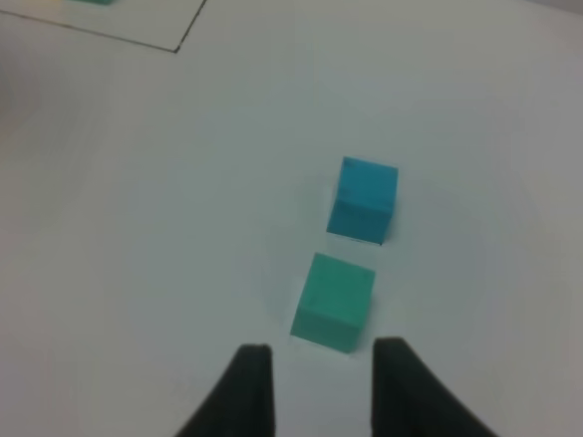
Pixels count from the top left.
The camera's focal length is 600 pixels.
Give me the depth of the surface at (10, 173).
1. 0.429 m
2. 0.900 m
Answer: 1
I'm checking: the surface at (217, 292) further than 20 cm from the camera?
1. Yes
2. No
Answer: 1
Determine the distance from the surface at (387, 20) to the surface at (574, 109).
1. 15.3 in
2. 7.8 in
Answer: 2
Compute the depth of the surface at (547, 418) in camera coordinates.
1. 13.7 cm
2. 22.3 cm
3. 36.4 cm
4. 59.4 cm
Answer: 3
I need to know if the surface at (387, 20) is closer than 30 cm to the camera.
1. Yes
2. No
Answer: 2
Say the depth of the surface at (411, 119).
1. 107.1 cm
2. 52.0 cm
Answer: 2
